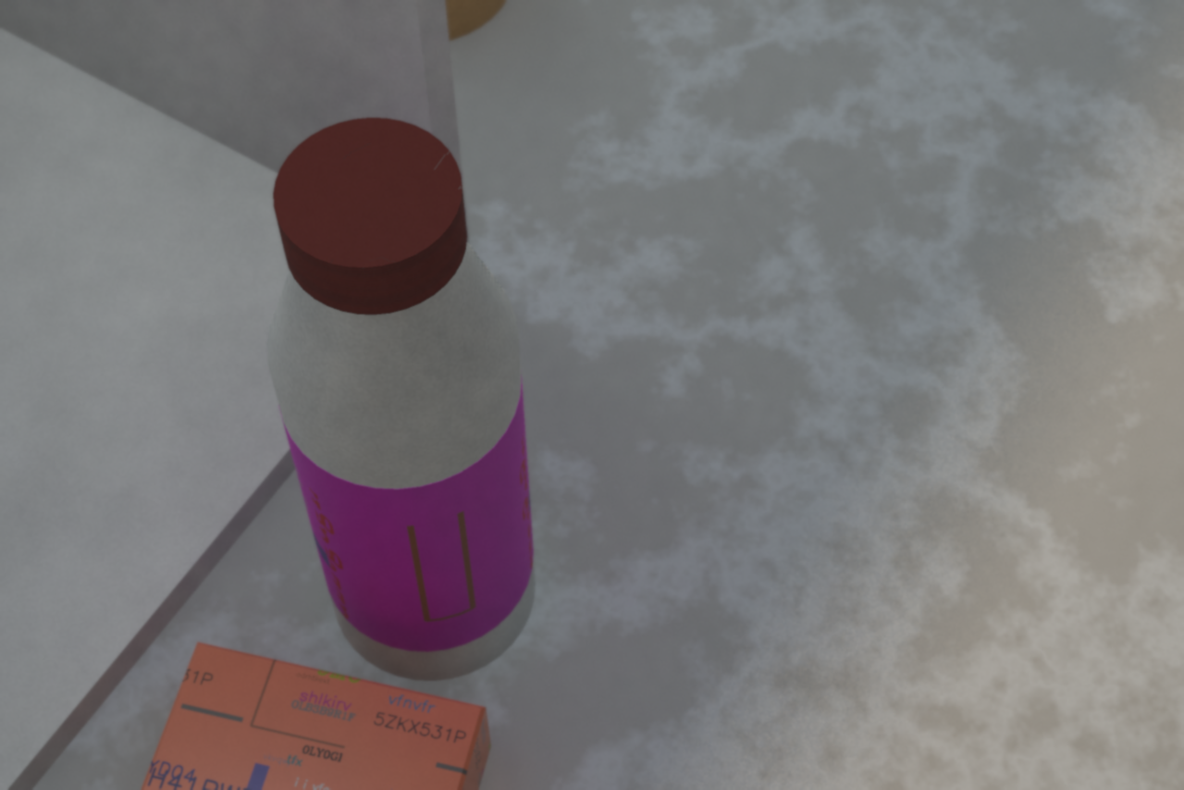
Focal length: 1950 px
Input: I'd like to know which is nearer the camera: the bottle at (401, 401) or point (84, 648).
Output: The bottle at (401, 401).
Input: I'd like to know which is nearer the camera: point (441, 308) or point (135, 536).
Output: Point (441, 308).
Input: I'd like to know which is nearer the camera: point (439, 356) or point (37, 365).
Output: Point (439, 356).
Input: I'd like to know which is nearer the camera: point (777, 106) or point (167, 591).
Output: Point (167, 591).
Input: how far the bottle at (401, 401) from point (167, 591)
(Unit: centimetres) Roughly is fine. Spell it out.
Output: Twelve centimetres.
